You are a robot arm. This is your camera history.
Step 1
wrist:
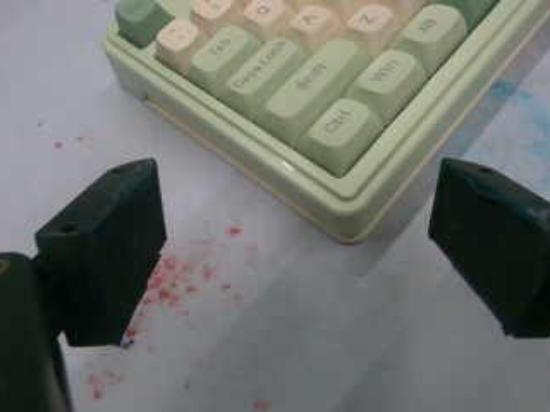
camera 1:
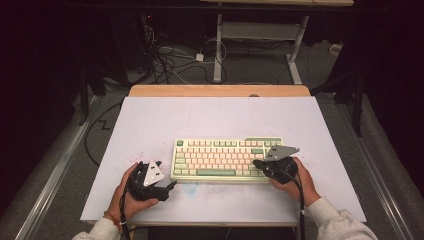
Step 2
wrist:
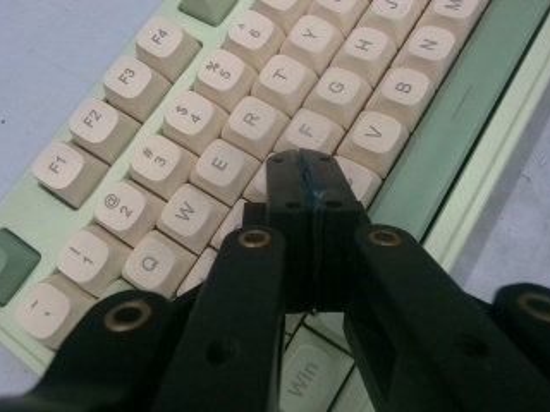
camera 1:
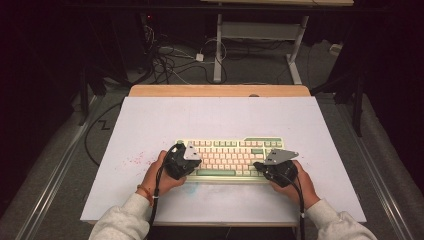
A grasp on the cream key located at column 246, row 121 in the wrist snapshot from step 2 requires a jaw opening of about 17 mm.
